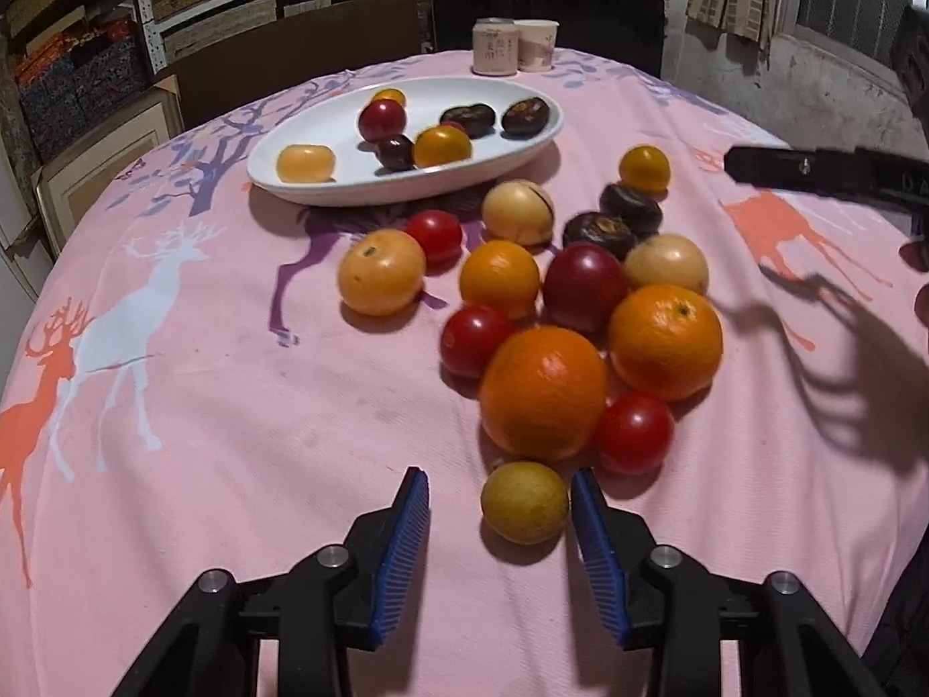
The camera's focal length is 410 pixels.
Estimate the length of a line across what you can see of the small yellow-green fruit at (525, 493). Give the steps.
Real span ≈ 2.6 cm
Edge pixels: (525, 460), (525, 546)
Apparent span = 546 - 460 = 86 px
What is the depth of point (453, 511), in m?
0.133
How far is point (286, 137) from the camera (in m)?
0.291
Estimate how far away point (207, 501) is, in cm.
12.6
